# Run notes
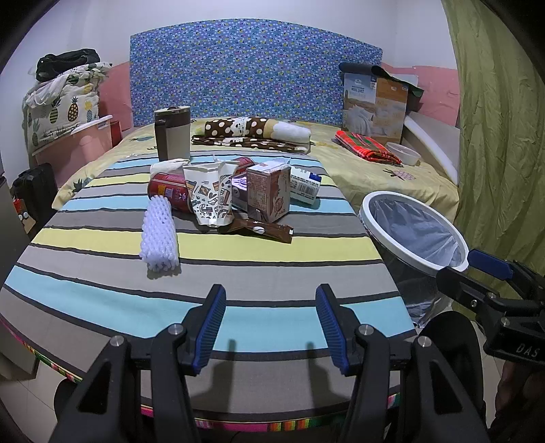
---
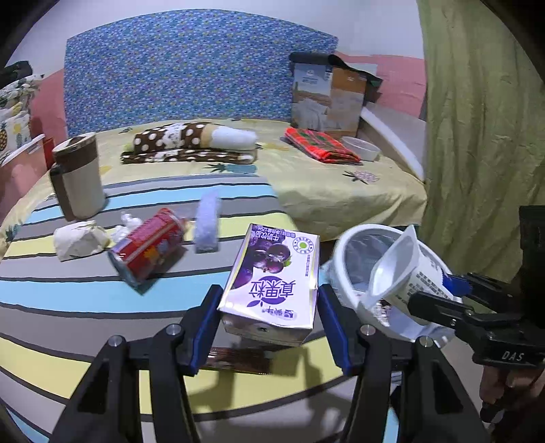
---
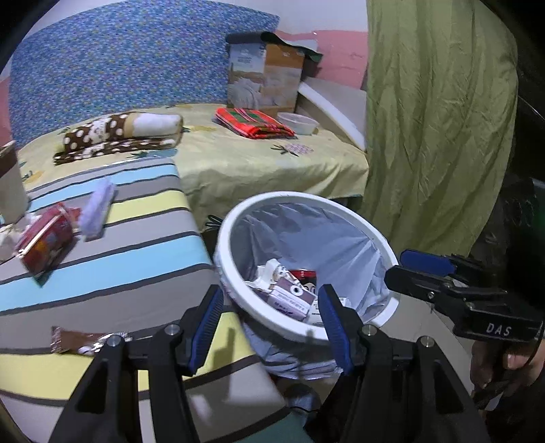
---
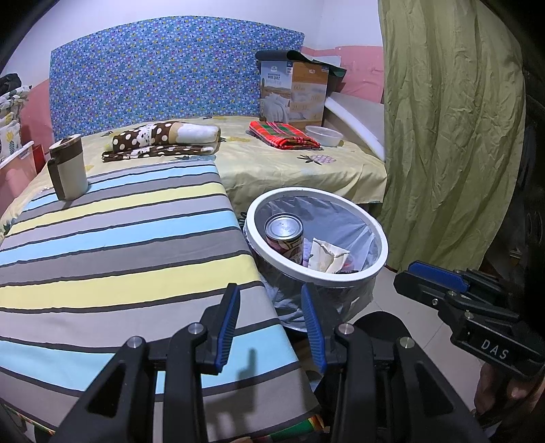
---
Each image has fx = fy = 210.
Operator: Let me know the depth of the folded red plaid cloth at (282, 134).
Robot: 95.9 centimetres
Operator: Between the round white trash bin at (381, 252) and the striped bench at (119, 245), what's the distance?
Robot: 39.5 centimetres
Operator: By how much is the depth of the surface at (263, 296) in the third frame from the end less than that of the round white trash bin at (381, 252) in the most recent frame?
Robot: 18.9 centimetres
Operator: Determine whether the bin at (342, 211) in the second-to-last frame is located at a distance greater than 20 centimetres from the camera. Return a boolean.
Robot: true
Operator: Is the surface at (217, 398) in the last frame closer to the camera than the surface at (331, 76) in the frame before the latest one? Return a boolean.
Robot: true
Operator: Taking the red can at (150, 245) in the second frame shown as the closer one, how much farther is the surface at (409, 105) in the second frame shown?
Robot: 65.3 centimetres
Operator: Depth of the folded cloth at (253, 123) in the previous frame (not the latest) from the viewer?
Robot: 81.9 centimetres
